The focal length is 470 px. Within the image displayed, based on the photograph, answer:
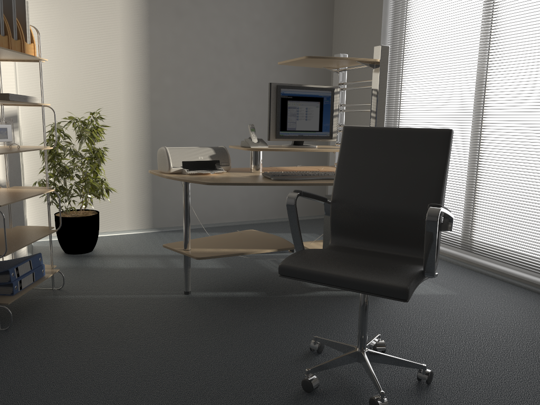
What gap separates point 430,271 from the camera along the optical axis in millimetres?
1695

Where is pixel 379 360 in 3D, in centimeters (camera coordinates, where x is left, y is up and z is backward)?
(-46, -66, -196)

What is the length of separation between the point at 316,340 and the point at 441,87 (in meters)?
2.53

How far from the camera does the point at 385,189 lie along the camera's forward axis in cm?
203

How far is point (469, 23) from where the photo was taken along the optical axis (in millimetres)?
3536

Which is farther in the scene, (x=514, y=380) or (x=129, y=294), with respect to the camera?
(x=129, y=294)

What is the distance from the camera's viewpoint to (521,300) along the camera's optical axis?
290cm

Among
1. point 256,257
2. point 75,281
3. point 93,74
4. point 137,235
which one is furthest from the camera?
point 137,235

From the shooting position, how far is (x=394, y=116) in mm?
4430

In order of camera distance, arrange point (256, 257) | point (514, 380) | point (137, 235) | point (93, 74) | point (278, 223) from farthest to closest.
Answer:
point (278, 223)
point (137, 235)
point (93, 74)
point (256, 257)
point (514, 380)

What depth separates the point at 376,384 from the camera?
1.78 meters

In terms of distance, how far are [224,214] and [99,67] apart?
5.89 feet

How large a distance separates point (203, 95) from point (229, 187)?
36.9 inches

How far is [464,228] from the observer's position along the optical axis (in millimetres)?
3763

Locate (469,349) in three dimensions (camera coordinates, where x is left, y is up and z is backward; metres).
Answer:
(-0.96, -0.71, -2.25)

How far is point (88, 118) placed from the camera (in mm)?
3630

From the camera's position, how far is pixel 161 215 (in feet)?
14.7

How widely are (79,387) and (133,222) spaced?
263cm

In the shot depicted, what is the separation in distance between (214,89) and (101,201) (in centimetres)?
149

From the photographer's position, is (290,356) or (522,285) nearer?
(290,356)

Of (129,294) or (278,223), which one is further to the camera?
(278,223)

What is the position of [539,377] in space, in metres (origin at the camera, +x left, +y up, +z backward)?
(-1.16, -0.75, -2.01)

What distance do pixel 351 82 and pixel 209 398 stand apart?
7.89 ft
